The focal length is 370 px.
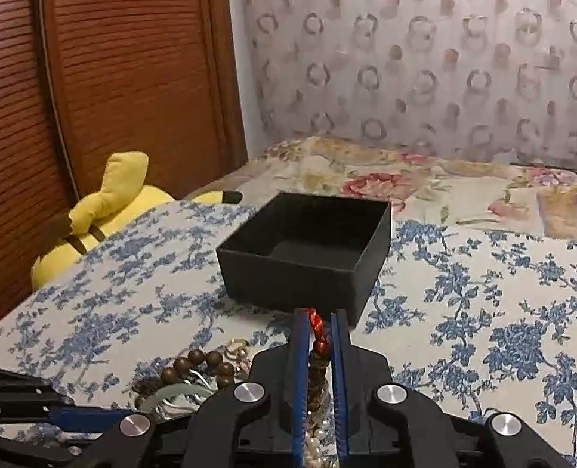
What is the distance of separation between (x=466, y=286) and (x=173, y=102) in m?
1.18

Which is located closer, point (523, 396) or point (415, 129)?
point (523, 396)

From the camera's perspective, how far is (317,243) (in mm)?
414

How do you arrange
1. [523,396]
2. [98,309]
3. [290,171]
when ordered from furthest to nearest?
[290,171]
[98,309]
[523,396]

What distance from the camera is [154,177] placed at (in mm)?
1187

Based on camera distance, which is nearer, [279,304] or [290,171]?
[279,304]

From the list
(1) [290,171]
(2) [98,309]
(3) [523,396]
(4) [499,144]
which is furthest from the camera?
(4) [499,144]

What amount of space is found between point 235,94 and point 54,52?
157.6cm

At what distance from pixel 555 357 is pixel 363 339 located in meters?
0.16

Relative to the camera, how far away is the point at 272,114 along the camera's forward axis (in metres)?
2.40

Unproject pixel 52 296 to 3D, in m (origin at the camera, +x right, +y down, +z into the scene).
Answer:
(-0.297, 0.077, 0.386)

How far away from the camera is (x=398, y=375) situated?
24.3 centimetres

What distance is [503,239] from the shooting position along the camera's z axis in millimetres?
368

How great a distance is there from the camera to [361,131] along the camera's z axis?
2190 millimetres

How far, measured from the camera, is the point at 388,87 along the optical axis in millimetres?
1986

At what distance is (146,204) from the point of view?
79.0cm

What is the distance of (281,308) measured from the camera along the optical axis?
32.2 cm

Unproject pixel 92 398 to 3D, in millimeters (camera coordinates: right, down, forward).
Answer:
(-164, 134, 250)

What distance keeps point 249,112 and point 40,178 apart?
177.9 cm

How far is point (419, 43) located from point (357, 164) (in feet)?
3.22

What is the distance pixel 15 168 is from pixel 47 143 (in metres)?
0.12

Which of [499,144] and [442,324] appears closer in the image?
[442,324]

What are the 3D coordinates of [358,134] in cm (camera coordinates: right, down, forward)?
(43.3, -62.2, 220.7)
